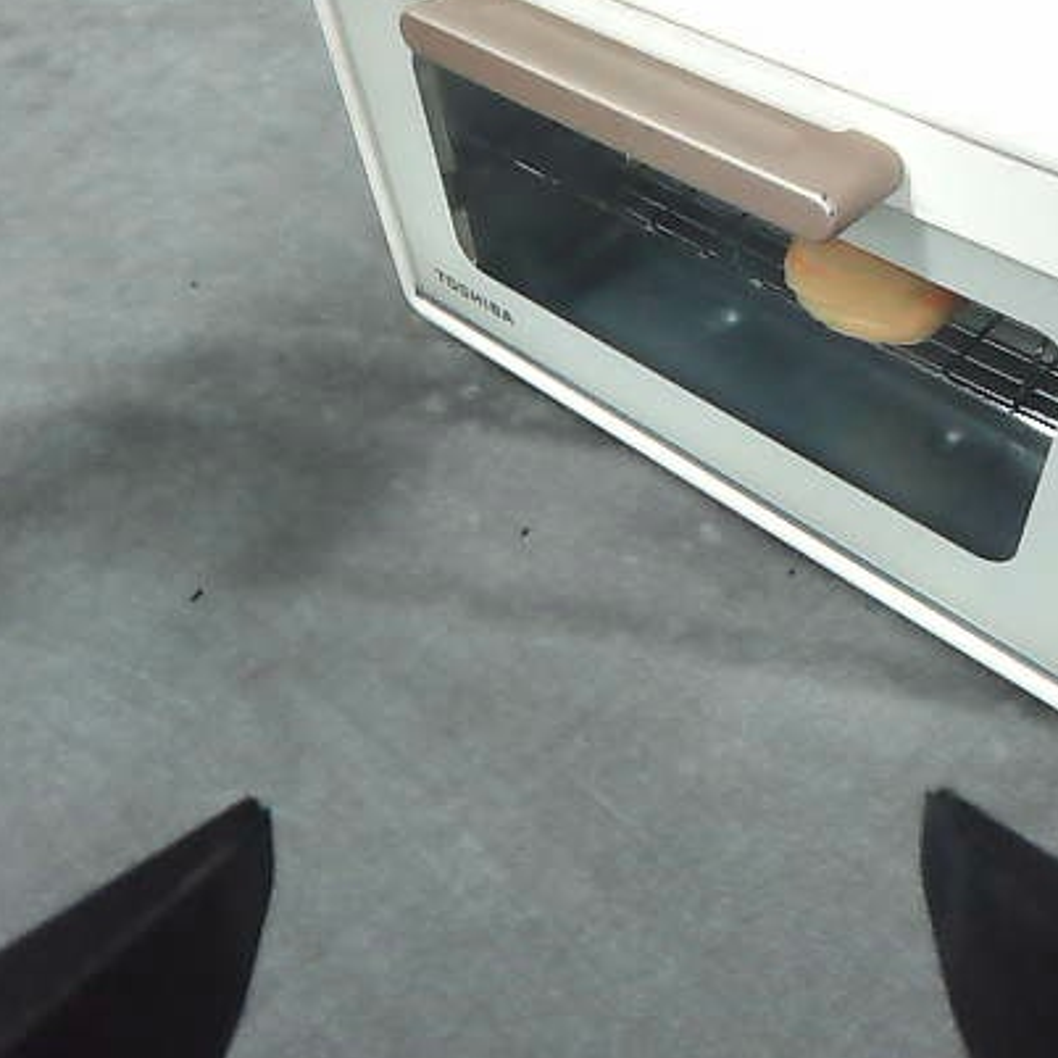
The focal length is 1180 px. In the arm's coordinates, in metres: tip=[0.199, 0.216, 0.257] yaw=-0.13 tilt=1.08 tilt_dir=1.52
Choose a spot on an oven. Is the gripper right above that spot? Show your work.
Oven: at (917, 261)
Where the gripper would land: below the image
Gap right in the image ≈ 0.065 m
Gap up in the image ≈ 0.172 m
Image right, in the arm's axes = (cos(yaw), sin(yaw)) = (cos(-0.13), sin(-0.13)) = (0.992, -0.130)
Image up, in the arm's axes = (-sin(yaw), cos(yaw)) = (0.130, 0.992)
Move = gap right × image right + gap up × image up = 0.065 × (0.992, -0.130) + 0.172 × (0.130, 0.992) = (0.087, 0.162) m
Target = tip + move = (0.199, 0.216) + (0.087, 0.162) = (0.286, 0.378) m
Distance to move = √(0.087² + 0.162²) = 0.184 m
Lined up (within 0.02 m)? 0.184 ≥ 0.02, so no
